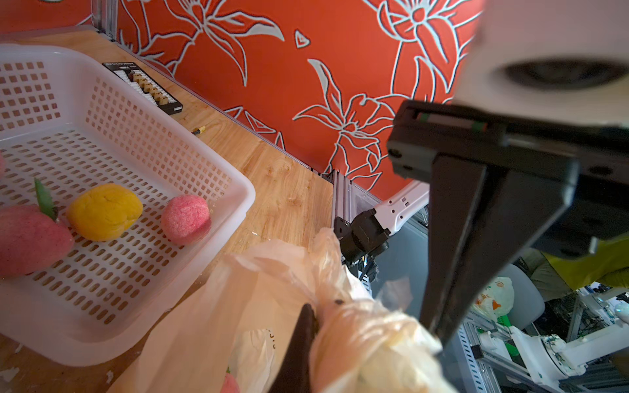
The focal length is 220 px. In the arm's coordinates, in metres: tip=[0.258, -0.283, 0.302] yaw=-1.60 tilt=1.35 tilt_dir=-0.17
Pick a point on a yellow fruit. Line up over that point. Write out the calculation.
Yellow fruit: pixel (105, 209)
Where the gripper would land: below the image
Gap right in the image ~ -0.170 m
Gap up in the image ~ 0.148 m
Image right, in the arm's axes = (cos(yaw), sin(yaw)) = (cos(-1.60), sin(-1.60)) = (-0.029, -1.000)
Image up, in the arm's axes = (-sin(yaw), cos(yaw)) = (1.000, -0.029)
Move = gap right * image right + gap up * image up = -0.170 * (-0.029, -1.000) + 0.148 * (1.000, -0.029) = (0.153, 0.166) m
Target = tip + move = (0.258, -0.283) + (0.153, 0.166) = (0.411, -0.117) m
Length of the move = sqrt(0.153**2 + 0.166**2) = 0.226 m
Lined up before the move (within 0.02 m)? 0.226 >= 0.02, so no
